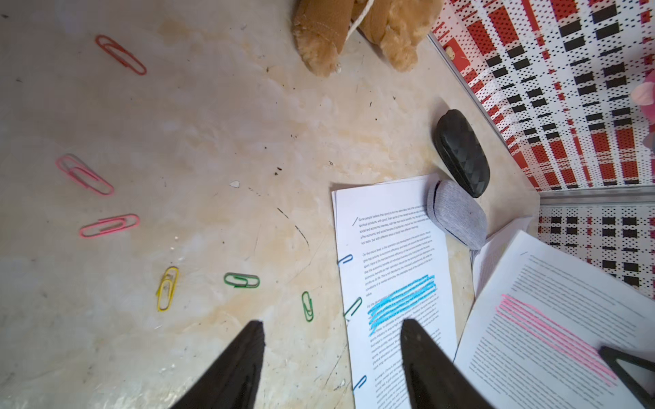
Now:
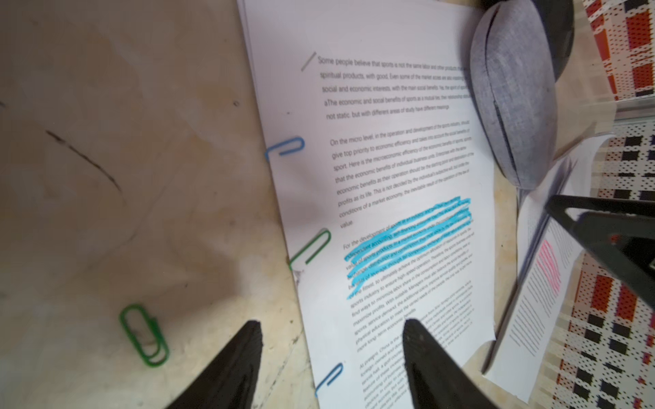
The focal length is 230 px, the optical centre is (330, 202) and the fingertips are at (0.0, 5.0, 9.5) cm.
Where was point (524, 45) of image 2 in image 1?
[452, 208]
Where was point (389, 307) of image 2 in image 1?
[390, 343]
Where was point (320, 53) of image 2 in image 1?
[359, 217]
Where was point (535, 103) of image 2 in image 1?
[465, 224]
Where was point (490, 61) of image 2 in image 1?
[437, 218]
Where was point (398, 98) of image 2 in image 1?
[392, 228]
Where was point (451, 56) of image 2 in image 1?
[417, 202]
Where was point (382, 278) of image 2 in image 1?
[386, 325]
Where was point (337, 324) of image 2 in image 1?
[363, 351]
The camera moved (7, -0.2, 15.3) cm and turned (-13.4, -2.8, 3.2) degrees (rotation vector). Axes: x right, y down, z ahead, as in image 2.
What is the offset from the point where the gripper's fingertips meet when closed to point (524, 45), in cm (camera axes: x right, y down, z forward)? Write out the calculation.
Match in image 1: (452, 208)
Lens distortion: small, but non-square pixels can throw off triangulation
Depth by eye ≈ 15.8 cm
Right of the camera ≈ 13.4 cm
Down from the camera ≈ -10.1 cm
From the fingertips = (right, down, depth) − fingertips = (13.4, -10.1, 15.8) − (0.0, 5.0, 9.5) = (13.4, -15.1, 6.3) cm
Is that point where the fingertips would close? no
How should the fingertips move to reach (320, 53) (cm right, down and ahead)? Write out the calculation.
Match in image 1: (359, 217)
Lens distortion: small, but non-square pixels can throw off triangulation
Depth by eye ≈ 11.7 cm
Right of the camera ≈ -0.6 cm
Down from the camera ≈ -7.1 cm
From the fingertips = (right, down, depth) − fingertips = (-0.6, -7.1, 11.7) − (0.0, 5.0, 9.5) = (-0.6, -12.1, 2.2) cm
Is that point where the fingertips would close? no
